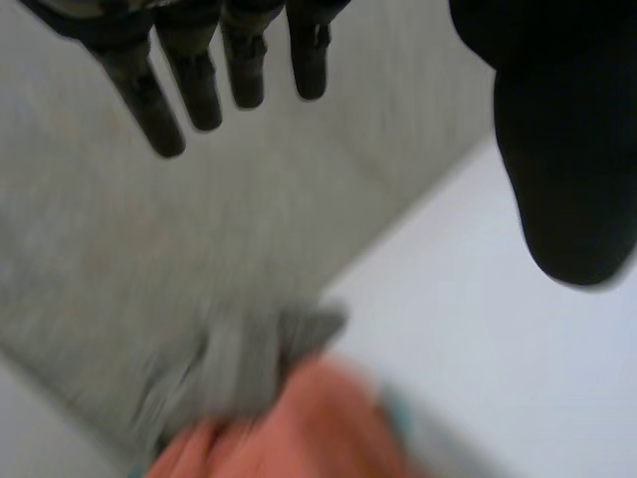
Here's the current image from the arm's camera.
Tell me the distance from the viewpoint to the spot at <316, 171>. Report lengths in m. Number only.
0.653
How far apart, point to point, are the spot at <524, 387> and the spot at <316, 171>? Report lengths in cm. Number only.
47.3
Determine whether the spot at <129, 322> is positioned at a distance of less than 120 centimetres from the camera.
yep
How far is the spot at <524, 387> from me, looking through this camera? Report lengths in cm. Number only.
25.6
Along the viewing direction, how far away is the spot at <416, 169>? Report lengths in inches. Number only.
27.9
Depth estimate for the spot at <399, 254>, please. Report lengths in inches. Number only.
22.2
